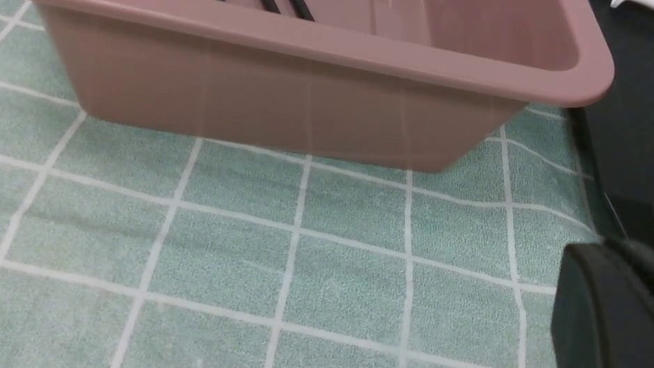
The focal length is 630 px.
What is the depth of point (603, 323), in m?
0.091
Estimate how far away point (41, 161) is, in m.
0.237
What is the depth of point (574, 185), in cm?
31.4
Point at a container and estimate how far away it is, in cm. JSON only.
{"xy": [328, 49], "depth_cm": 19.4}
